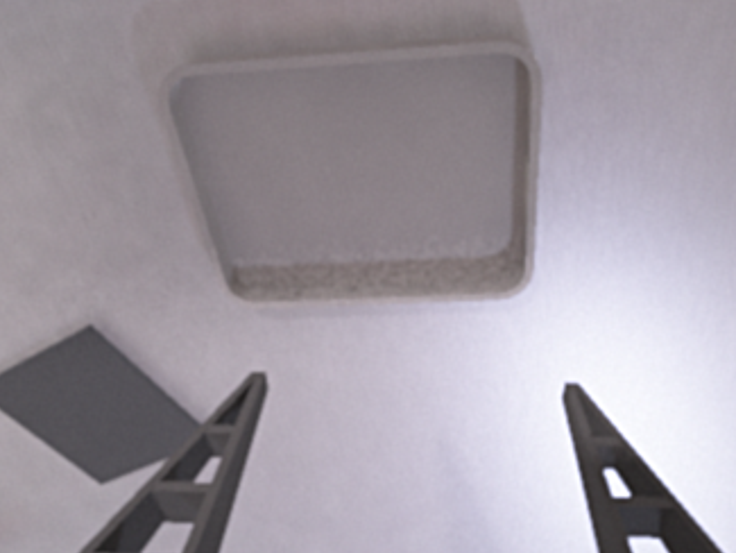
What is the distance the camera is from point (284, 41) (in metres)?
0.214

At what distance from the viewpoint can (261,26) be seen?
0.212 meters

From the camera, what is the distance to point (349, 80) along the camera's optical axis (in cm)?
21.6

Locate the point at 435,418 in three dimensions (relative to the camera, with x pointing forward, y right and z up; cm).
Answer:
(31.8, 4.1, -8.3)

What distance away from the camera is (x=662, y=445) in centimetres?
31.0

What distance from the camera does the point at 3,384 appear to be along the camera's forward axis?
0.337 meters

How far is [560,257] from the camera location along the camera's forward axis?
0.250m

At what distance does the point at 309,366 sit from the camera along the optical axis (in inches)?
12.07

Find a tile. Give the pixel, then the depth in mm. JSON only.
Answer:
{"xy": [91, 406], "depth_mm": 340}

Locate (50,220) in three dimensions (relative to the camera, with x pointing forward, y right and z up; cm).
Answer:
(27.4, -14.8, 2.6)

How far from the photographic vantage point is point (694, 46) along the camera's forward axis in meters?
0.195
